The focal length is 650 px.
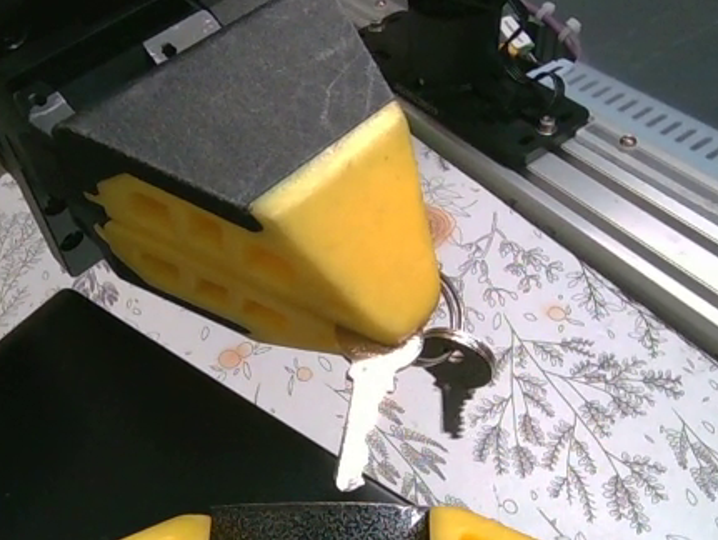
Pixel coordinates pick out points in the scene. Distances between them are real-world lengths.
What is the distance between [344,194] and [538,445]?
229 millimetres

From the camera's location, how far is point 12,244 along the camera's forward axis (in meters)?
0.418

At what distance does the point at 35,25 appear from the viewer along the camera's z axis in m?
0.115

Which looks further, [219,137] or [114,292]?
[114,292]

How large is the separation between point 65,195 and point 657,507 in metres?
0.265

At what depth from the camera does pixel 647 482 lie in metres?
0.285

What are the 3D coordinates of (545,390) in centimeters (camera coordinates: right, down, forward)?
(9.0, 5.9, 31.8)

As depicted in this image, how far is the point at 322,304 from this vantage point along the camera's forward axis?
0.114 m

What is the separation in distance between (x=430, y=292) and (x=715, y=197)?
0.337 m

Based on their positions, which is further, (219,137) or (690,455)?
(690,455)

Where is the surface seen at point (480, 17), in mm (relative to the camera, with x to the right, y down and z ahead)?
(75, -157, 422)

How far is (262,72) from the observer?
0.371 ft

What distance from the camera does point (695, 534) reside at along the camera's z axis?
0.270 m

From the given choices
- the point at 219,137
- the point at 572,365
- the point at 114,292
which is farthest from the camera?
the point at 114,292

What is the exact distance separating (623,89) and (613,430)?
268 mm

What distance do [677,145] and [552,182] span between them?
0.086m

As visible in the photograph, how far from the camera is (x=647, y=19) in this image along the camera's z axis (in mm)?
523

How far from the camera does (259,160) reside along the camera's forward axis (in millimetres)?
104

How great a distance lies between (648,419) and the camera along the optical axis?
305mm

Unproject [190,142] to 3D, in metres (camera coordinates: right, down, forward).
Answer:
(-0.027, -0.020, 0.104)

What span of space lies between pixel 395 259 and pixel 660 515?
0.737ft

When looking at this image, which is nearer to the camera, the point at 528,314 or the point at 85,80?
the point at 85,80

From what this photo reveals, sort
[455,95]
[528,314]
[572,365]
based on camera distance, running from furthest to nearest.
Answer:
[455,95]
[528,314]
[572,365]
